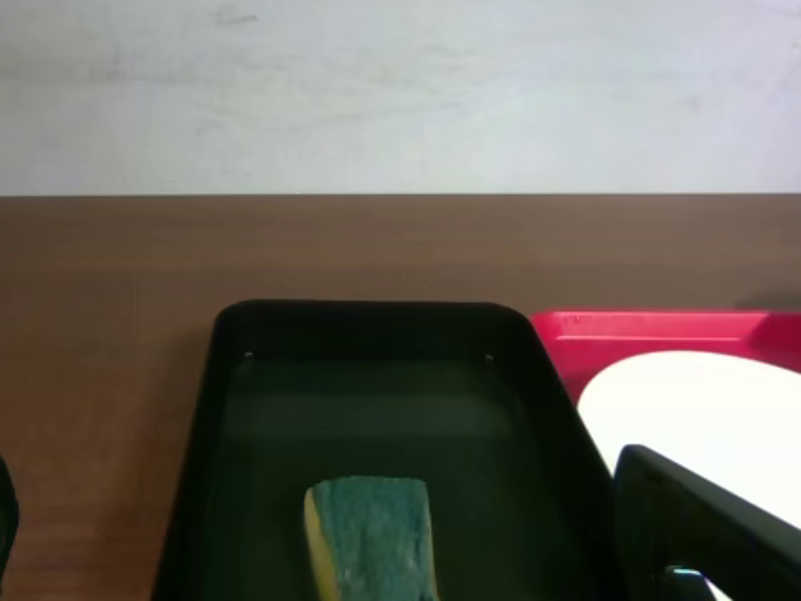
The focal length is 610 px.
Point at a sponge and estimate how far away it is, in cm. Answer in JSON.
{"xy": [366, 516], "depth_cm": 25.3}
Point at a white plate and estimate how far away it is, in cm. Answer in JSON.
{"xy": [783, 437], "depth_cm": 32.8}
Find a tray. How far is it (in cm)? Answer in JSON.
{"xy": [590, 338], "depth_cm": 40.8}
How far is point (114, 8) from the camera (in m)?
0.527
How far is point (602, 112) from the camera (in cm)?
59.4
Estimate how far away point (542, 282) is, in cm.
47.9
